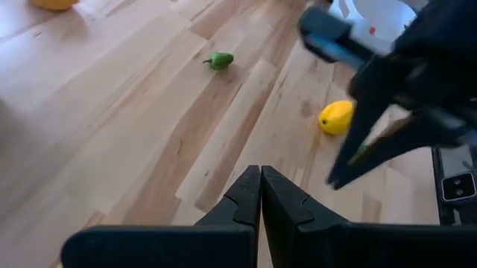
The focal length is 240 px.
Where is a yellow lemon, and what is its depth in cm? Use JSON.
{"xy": [337, 112], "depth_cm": 34.8}
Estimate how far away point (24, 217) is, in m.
0.209
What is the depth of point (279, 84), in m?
0.400
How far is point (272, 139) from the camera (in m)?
0.338
